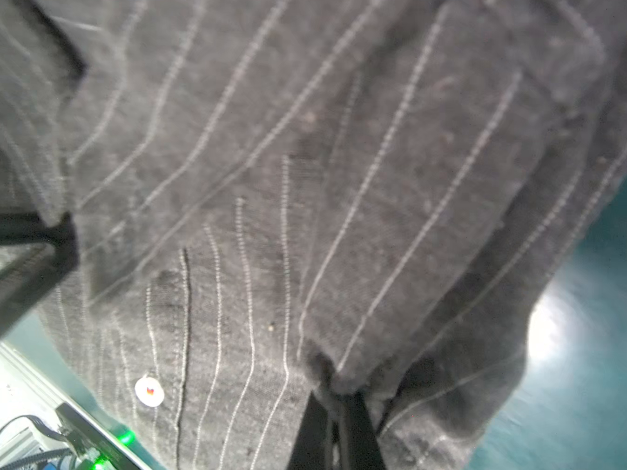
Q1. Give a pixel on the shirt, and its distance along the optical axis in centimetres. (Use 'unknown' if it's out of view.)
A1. <356, 158>, 6.9 cm

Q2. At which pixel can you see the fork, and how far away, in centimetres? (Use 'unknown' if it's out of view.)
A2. unknown

